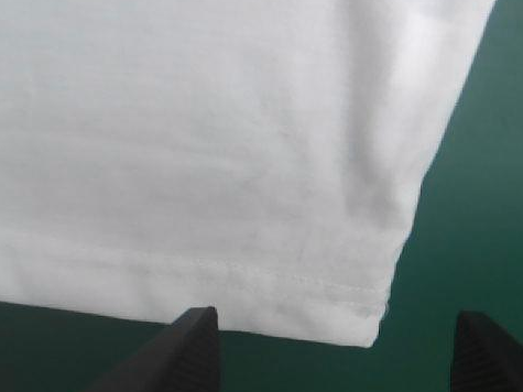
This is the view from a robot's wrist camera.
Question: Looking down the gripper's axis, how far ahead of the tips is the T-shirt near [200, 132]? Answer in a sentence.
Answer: The approach depth from the fingertips to the T-shirt near [200, 132] is about 2 in.

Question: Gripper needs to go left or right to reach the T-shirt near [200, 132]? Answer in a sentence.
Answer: Aligning the TCP with the T-shirt near [200, 132] requires a shift to the left.

